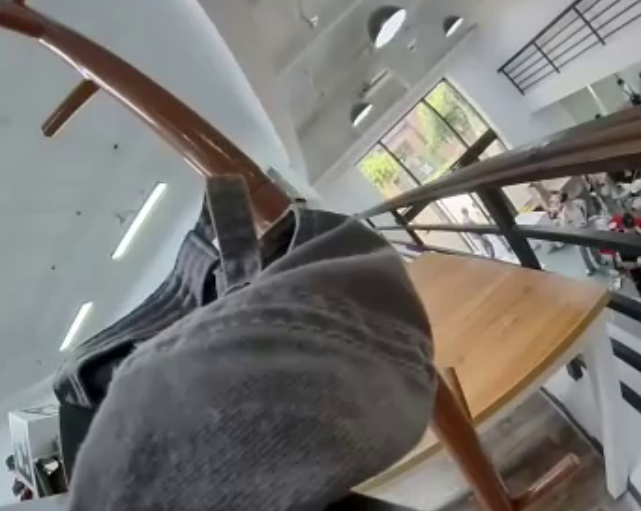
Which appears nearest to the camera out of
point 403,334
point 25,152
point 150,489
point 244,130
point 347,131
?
point 150,489

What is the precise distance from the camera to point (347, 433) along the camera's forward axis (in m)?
0.062

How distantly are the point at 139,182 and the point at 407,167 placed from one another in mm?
4215

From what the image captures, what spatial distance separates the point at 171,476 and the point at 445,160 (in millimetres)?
5823

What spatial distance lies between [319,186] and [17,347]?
5.357 m

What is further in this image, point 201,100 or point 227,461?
point 201,100

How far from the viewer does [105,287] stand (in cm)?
314.4

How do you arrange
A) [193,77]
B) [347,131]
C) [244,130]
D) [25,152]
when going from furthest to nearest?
[347,131] → [244,130] → [193,77] → [25,152]

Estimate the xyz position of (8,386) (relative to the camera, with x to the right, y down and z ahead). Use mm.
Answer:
(-3811, 1440, 1831)

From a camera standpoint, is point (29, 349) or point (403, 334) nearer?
point (403, 334)

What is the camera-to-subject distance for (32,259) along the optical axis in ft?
6.541

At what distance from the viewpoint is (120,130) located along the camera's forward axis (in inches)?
87.53

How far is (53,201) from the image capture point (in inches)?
76.26

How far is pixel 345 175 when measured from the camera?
5.076 metres

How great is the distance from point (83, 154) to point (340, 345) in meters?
2.986

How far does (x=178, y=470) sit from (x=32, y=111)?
8.543ft

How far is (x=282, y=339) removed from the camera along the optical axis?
0.069 meters

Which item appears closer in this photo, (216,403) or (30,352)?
(216,403)

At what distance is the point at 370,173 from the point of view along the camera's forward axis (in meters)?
5.129

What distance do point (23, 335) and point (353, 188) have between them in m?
5.571

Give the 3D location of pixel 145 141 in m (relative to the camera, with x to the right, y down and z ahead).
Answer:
(-1.691, -1.294, 2.579)

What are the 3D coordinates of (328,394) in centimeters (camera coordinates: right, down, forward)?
(0.3, 3.3, 6.4)

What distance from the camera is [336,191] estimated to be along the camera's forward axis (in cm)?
501.6
